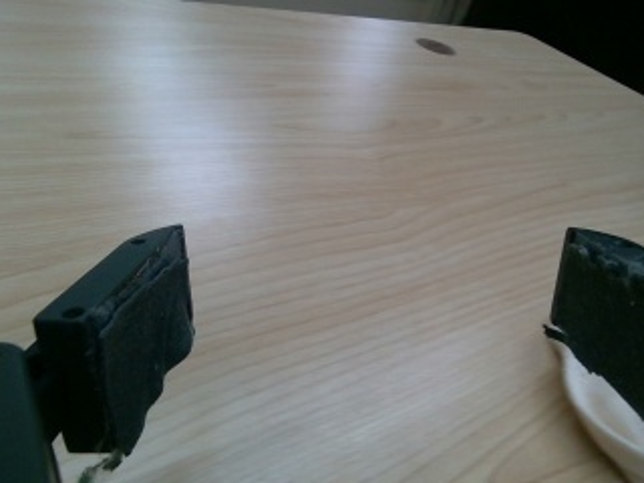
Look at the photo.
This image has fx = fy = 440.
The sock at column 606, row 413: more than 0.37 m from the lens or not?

No.

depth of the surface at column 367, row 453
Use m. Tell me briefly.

Somewhere near 0.137 m.

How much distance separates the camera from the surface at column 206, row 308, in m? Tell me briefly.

Close to 0.165 m.

